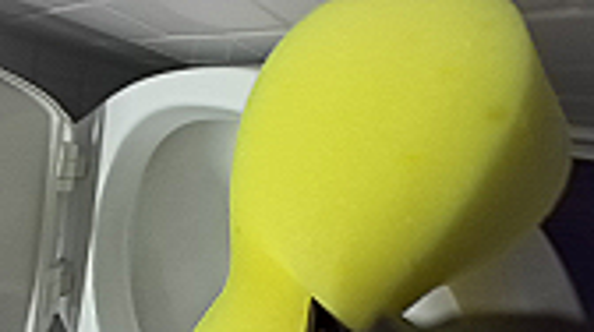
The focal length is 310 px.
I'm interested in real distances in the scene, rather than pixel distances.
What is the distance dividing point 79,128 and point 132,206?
0.124 metres

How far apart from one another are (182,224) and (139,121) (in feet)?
0.598

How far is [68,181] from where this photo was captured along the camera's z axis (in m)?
0.366

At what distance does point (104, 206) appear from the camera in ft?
1.250

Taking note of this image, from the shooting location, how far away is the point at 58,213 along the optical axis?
36.1 centimetres

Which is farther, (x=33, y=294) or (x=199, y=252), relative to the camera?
(x=199, y=252)

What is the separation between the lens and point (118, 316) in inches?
15.03

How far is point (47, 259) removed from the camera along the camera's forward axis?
35.3 cm

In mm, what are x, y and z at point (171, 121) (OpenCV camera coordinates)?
(-132, -53, 349)

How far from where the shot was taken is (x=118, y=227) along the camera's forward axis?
1.309 feet

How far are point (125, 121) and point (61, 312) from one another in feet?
0.874

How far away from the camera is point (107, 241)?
1.283ft

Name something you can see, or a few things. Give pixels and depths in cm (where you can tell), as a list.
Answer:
- sponge (390, 160)
- lid (26, 196): 32.9 cm

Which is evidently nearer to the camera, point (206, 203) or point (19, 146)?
point (19, 146)

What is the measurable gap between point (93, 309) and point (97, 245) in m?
0.075

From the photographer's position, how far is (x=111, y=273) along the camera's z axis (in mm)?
393

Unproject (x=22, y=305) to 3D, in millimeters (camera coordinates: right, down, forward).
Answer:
(-297, 153, 342)
